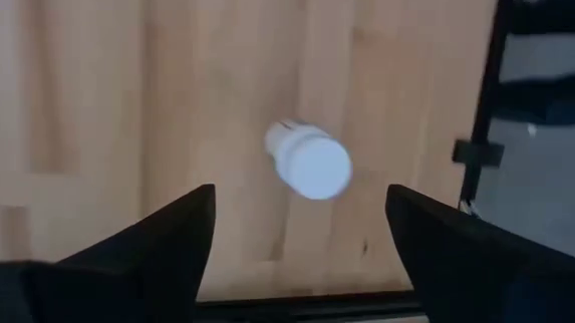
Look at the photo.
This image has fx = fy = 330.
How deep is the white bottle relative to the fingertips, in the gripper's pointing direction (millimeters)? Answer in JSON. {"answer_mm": 107}
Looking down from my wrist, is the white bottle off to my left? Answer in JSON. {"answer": false}
